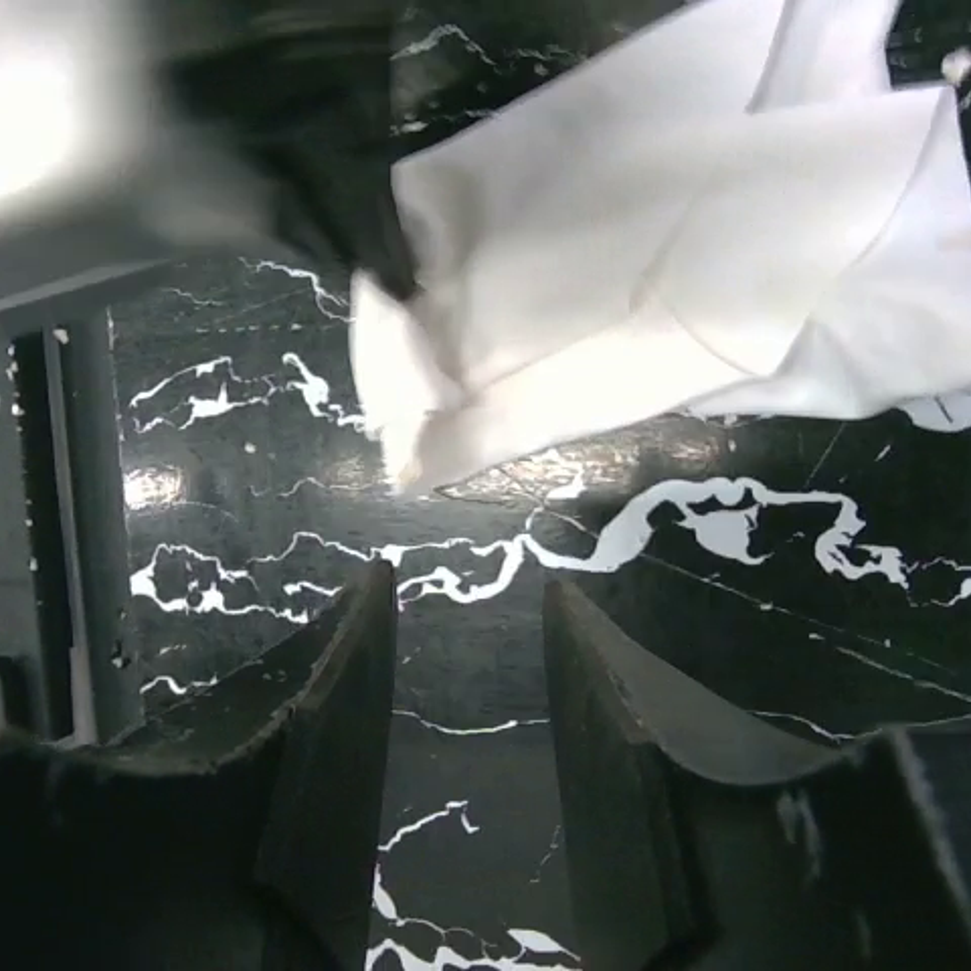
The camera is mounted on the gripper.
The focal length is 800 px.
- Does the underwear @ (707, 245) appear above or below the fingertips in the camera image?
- above
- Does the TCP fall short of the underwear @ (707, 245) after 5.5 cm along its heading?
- yes
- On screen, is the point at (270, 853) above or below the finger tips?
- below
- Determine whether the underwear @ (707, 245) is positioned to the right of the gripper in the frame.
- yes
